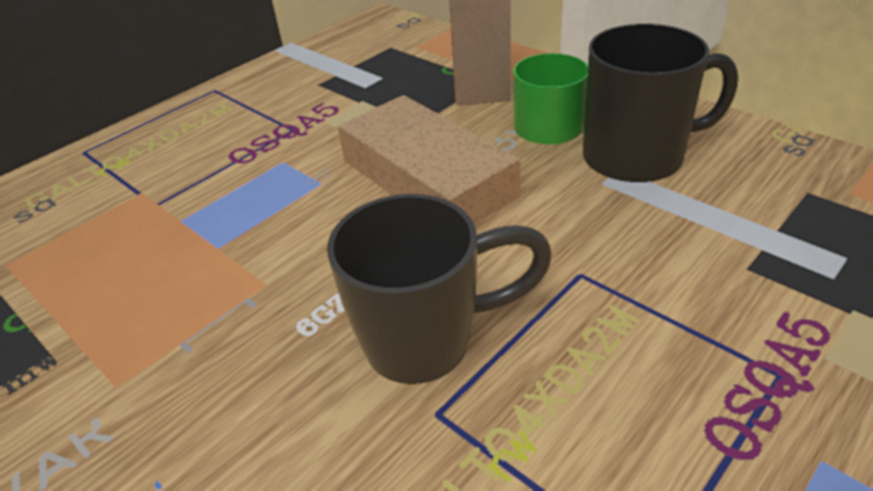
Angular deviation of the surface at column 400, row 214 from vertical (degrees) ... 2°
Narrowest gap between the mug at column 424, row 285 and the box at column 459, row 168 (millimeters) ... 53 mm
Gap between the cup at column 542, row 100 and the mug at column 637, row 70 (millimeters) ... 7 mm
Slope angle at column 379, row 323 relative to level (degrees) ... 86°
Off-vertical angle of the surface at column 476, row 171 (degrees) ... 90°
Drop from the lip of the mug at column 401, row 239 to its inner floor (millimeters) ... 68 mm
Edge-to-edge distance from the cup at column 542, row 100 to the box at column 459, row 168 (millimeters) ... 54 mm
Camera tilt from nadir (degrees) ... 49°
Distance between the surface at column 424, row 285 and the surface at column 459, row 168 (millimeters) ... 156 mm
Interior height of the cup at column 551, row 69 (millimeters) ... 41 mm
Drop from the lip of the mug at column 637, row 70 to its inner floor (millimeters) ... 78 mm
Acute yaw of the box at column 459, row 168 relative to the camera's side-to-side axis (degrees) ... 50°
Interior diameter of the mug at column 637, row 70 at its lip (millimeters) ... 71 mm
